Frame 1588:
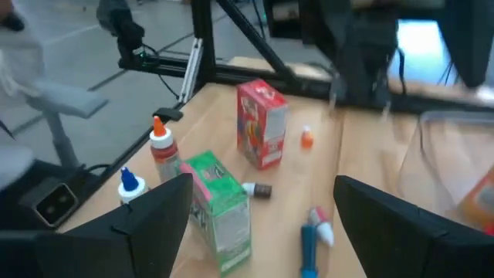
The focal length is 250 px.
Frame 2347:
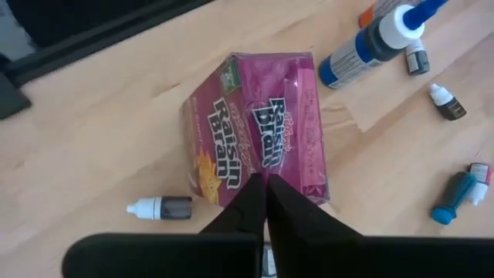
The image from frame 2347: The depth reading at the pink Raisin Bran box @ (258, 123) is 0.11 m.
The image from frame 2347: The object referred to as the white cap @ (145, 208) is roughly 0.03 m long.
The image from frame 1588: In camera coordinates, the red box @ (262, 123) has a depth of 0.34 m.
